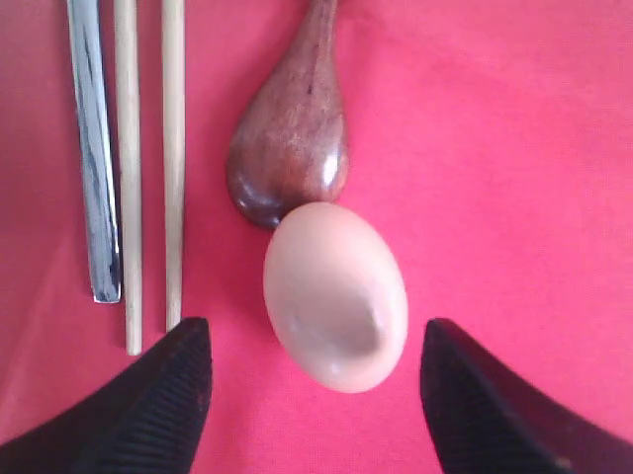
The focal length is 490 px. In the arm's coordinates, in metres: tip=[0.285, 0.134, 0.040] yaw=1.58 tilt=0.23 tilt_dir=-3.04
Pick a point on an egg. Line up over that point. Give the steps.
Egg: pixel (335, 294)
Where the gripper would land: (320, 333)
Offset right in the picture ≈ 0.004 m
Offset up in the picture ≈ 0.011 m
Picture right, in the arm's axes = (cos(yaw), sin(yaw)) = (cos(1.58), sin(1.58)) = (-0.009, 1.000)
Picture up, in the arm's axes = (-sin(yaw), cos(yaw)) = (-1.000, -0.009)
Move = offset right * picture right + offset up * picture up = 0.004 * (-0.009, 1.000) + 0.011 * (-1.000, -0.009) = (-0.011, 0.004) m
New position = tip + move = (0.285, 0.134) + (-0.011, 0.004) = (0.274, 0.138) m
Distance to move = sqrt((-0.011)^2 + 0.004^2) = 0.012 m
Lined up already (within 0.02 m)? 0.012 < 0.02, so yes
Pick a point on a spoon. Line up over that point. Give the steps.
Spoon: pixel (289, 148)
Where the gripper would land: (320, 333)
Offset right in the picture ≈ -0.011 m
Offset up in the picture ≈ 0.051 m
Picture right, in the arm's axes = (cos(yaw), sin(yaw)) = (cos(1.58), sin(1.58)) = (-0.009, 1.000)
Picture up, in the arm's axes = (-sin(yaw), cos(yaw)) = (-1.000, -0.009)
Move = offset right * picture right + offset up * picture up = -0.011 * (-0.009, 1.000) + 0.051 * (-1.000, -0.009) = (-0.051, -0.011) m
New position = tip + move = (0.285, 0.134) + (-0.051, -0.011) = (0.234, 0.123) m
Distance to move = sqrt((-0.051)^2 + (-0.011)^2) = 0.052 m
Lined up already (within 0.02 m)? 0.052 >= 0.02, so no
